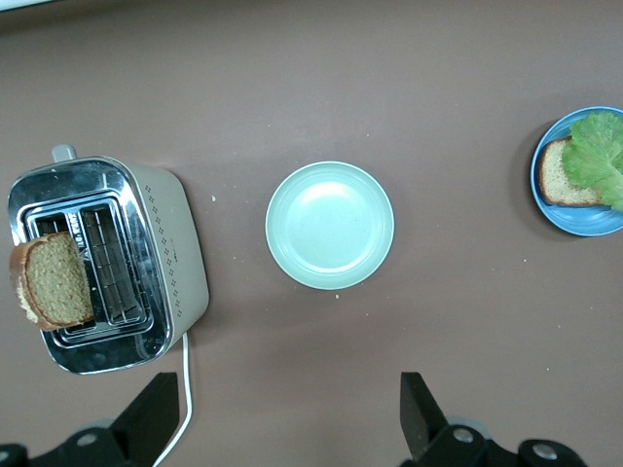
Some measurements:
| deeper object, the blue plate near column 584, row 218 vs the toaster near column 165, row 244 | the blue plate |
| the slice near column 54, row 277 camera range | 41 cm |
